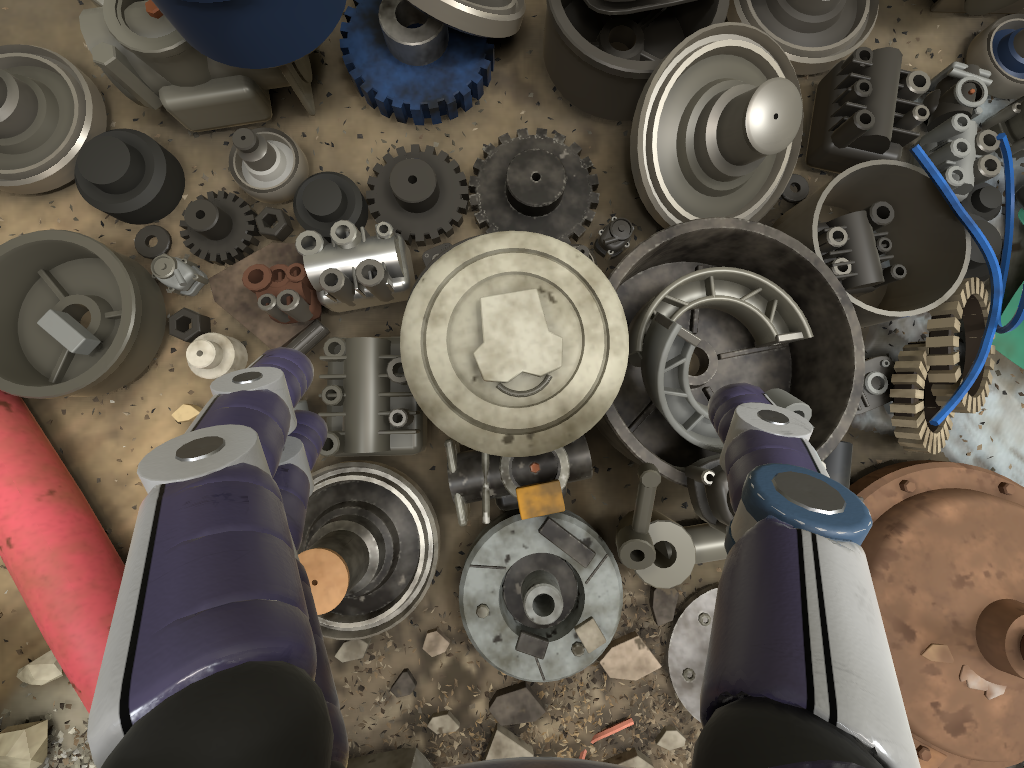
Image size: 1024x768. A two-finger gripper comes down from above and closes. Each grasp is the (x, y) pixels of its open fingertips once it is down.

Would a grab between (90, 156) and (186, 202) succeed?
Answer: Yes

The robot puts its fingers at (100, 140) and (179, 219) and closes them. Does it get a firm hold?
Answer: Yes

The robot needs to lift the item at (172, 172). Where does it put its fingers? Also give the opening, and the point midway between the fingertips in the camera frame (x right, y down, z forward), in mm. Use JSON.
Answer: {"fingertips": [[74, 198], [195, 158]], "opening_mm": 83, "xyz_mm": [-256, -140, 254]}

